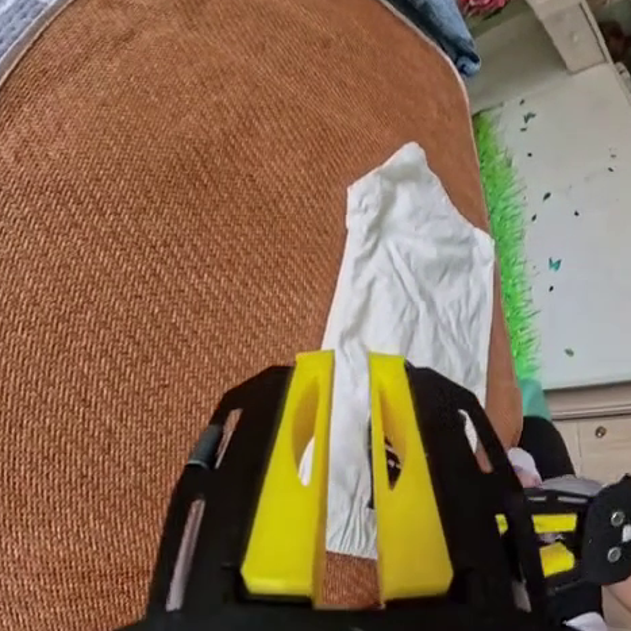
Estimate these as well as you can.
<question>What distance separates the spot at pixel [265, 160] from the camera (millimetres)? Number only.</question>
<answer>466</answer>
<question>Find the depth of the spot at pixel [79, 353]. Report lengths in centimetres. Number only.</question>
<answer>28.2</answer>
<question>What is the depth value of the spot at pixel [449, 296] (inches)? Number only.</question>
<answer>25.2</answer>
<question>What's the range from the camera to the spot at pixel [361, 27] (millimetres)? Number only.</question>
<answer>728</answer>
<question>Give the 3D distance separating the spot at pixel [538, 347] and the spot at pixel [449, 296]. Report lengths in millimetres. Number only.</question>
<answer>1681</answer>
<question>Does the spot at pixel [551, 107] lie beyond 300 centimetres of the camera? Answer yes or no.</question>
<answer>no</answer>
